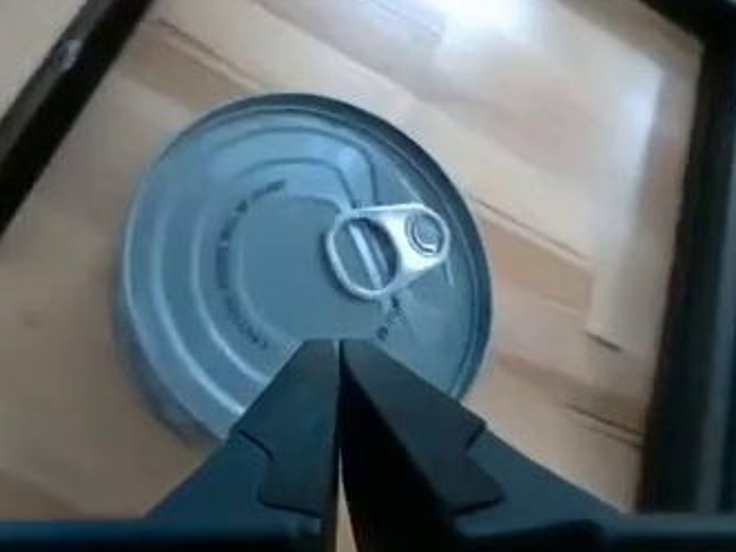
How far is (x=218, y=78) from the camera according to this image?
7.79 inches

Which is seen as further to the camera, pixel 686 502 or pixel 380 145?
pixel 686 502

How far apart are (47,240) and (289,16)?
10.1 cm

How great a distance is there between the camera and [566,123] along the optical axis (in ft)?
0.822

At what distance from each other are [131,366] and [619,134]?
18.5cm

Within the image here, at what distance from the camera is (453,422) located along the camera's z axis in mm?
80

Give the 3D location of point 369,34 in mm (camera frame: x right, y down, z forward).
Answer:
(0, -76, 226)

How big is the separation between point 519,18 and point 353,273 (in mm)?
141

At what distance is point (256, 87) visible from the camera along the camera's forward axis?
0.666 ft

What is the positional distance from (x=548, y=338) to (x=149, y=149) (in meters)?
0.128

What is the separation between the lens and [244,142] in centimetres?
15.7

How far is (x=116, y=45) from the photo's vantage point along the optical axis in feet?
0.602

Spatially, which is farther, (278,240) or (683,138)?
(683,138)

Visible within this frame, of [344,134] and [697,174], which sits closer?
[344,134]

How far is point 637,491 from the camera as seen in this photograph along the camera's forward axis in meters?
0.220

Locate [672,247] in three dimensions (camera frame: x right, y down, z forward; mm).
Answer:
(101, -10, 257)

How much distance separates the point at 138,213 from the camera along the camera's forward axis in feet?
0.469
